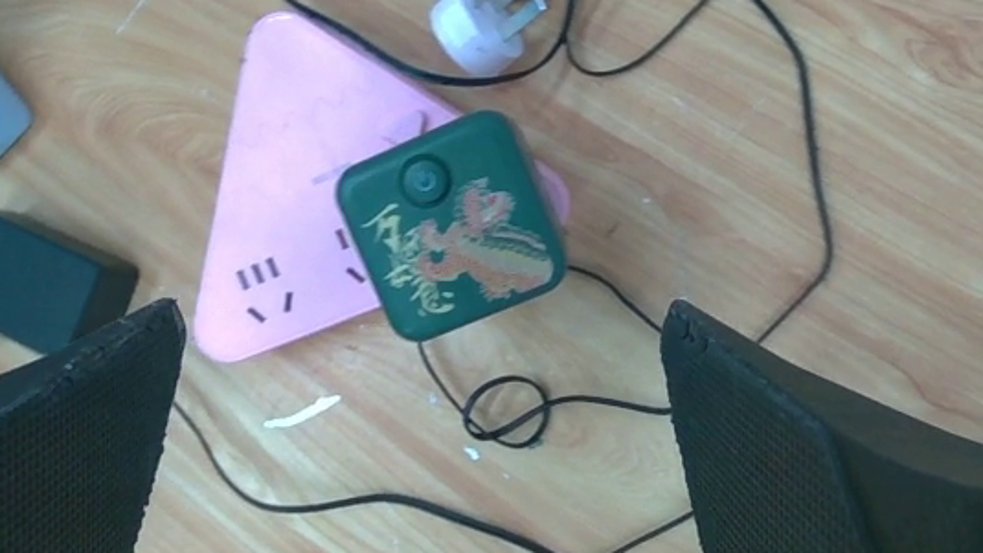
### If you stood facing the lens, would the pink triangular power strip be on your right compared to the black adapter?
no

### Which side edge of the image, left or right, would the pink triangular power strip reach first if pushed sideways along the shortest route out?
left

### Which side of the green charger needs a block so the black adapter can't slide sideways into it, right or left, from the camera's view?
left

